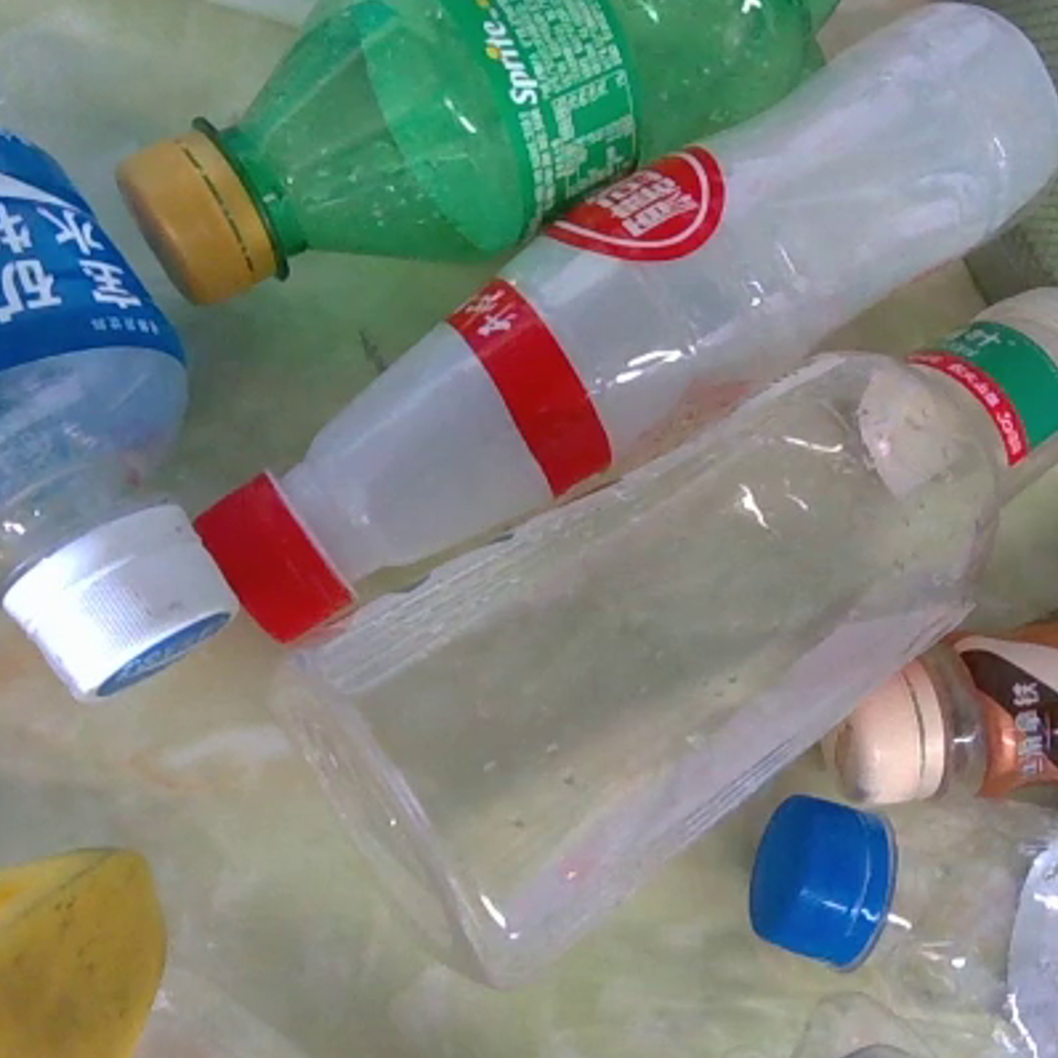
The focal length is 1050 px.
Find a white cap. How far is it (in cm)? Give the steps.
Location: (128, 596)
Opposite edges: (79, 536), (159, 668)
Apparent span = sqrt((159 - 79)^2 + (668 - 536)^2) = 154 px
True span: about 2.6 cm
Distance = focal length * true span / apparent span = 1050 * 2.6 / 154 = 17.7 cm
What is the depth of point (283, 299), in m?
0.23
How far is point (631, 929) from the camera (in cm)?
22.1
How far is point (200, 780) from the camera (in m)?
0.20
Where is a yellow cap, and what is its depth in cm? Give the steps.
Location: (200, 221)
Opposite edges: (152, 243), (247, 189)
Apparent span = sqrt((247 - 152)^2 + (243 - 189)^2) = 109 px
True span: about 2.0 cm
Distance = focal length * true span / apparent span = 1050 * 2.0 / 109 = 19.3 cm
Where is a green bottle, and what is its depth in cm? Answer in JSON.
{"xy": [485, 70], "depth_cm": 19.4}
